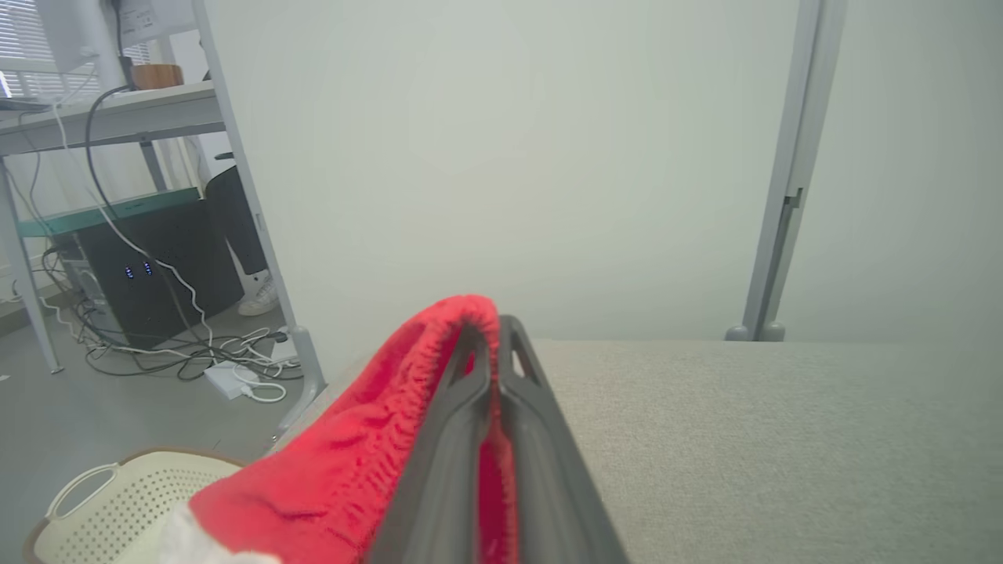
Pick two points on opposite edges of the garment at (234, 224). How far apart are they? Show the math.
Physical span ≈ 40.1 cm
Endpoints: (218, 174), (251, 274)
Span in pixels = √((251 − 218)² + (274 − 174)²) = 105 px
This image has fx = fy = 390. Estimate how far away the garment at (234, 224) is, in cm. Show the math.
Depth = focal length × physical span ÷ span in pixels = 390 × 40.1 ÷ 105 = 148.9 cm
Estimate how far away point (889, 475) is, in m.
0.268
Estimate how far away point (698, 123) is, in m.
0.618
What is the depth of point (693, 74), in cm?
59.1
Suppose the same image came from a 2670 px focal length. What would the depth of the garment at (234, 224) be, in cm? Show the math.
Depth = focal length × physical span ÷ span in pixels = 2670 × 40.1 ÷ 105 = 1019.7 cm
